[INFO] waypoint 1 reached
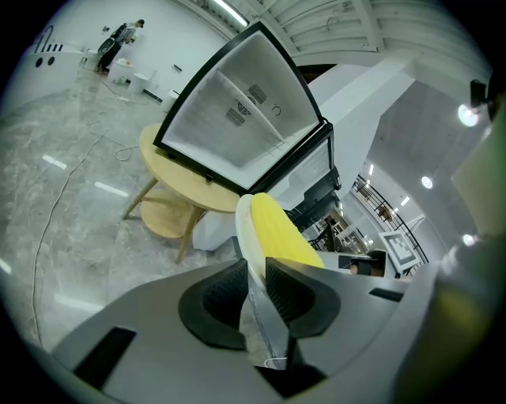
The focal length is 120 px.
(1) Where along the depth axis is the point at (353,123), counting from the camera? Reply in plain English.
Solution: I'd say 0.505 meters.
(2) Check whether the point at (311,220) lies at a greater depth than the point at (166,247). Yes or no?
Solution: Yes.
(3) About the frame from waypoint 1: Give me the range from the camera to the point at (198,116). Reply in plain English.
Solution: Maybe 0.422 meters.
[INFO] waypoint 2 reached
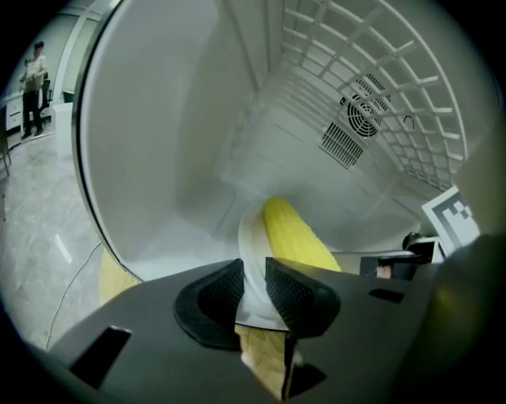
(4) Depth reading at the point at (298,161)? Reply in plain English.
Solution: About 0.203 meters from the camera.
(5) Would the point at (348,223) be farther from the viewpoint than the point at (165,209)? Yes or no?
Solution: Yes.
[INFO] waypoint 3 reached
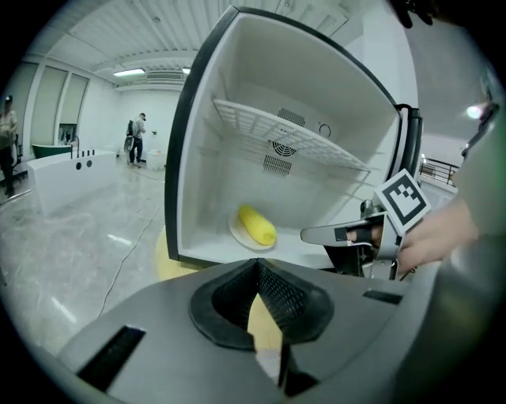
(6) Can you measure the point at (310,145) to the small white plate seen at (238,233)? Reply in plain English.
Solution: Best guess: 0.259 meters.
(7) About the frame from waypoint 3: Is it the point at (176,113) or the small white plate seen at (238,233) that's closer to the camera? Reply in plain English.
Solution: The point at (176,113), by the look of it.
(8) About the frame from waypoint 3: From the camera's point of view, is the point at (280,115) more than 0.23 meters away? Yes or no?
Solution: Yes.
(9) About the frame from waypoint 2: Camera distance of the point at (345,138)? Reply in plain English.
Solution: About 0.169 meters.
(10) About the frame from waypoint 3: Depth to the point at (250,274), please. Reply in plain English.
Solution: Estimated at 0.095 meters.
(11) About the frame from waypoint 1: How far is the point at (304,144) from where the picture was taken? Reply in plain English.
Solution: That's 0.419 meters.
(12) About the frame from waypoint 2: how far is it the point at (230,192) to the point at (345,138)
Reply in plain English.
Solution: ~0.229 meters
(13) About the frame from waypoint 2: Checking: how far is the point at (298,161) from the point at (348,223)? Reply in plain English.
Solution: It comes to 0.190 meters.
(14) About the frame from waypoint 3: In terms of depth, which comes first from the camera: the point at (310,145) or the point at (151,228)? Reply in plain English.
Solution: Looks like the point at (310,145).
